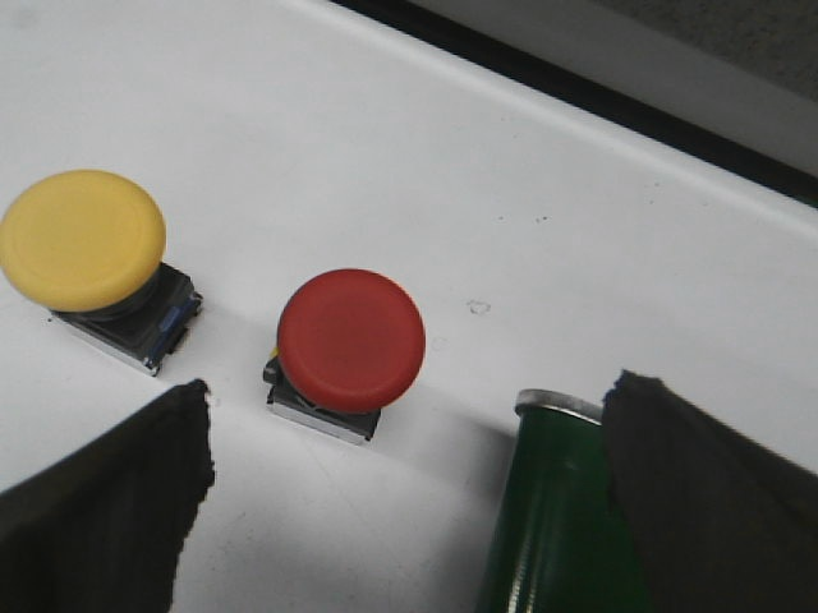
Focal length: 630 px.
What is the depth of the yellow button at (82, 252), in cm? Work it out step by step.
Physical size ~ 3.7 cm
Opposite edges: (82, 170), (82, 310)
Size in the image = 310 - 170 = 140 px
Distance = focal length * physical size / size in the image = 630 * 3.7 / 140 = 16.6 cm
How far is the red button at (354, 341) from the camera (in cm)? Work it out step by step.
Physical size ~ 3.7 cm
Opposite edges: (277, 341), (423, 341)
Size in the image = 423 - 277 = 146 px
Distance = focal length * physical size / size in the image = 630 * 3.7 / 146 = 16.0 cm
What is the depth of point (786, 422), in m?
0.259
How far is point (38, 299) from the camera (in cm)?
15.1
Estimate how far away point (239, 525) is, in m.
0.208
